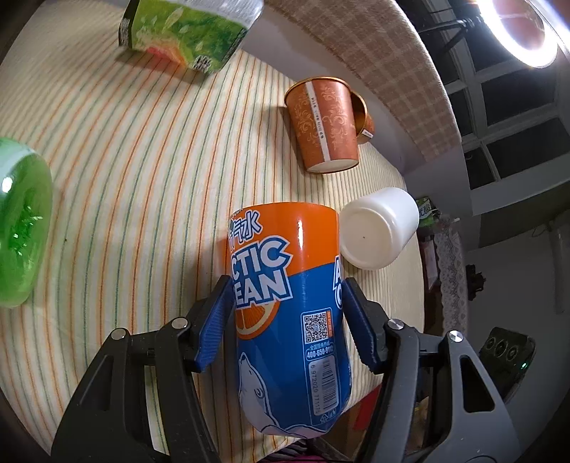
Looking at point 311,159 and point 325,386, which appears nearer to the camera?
point 325,386

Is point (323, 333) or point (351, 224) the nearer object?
point (323, 333)

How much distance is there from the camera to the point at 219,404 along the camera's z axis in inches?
3.90

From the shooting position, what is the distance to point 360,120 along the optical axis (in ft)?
0.692

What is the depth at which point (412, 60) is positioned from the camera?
0.748 feet

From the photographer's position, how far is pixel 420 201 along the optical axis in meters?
0.740

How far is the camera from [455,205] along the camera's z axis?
80.2cm

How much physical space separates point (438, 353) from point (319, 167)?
17.6 cm

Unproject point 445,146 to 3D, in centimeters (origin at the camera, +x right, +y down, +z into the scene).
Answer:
(40.6, -20.1, 42.2)

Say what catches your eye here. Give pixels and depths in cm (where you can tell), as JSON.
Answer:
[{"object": "tall orange-and-blue printed plastic cup", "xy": [288, 313], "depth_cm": 8.5}, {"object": "green printed cup", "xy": [185, 32]}, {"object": "orange patterned paper cup", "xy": [326, 126], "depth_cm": 17.7}, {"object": "striped yellow tablecloth", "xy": [142, 177], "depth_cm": 10.7}, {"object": "translucent green cup", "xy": [21, 224]}, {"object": "white plastic cup", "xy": [377, 228], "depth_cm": 17.8}]

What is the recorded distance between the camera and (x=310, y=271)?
0.301ft

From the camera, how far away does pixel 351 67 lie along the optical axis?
26.6 cm

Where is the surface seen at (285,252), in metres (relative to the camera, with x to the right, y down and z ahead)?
(0.000, 0.011, 0.091)

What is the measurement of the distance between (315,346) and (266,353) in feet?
0.070

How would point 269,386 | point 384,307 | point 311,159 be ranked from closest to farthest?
point 269,386 < point 311,159 < point 384,307

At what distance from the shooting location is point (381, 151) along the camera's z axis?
48.1 cm

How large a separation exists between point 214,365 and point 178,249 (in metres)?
0.074

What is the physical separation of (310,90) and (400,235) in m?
0.154
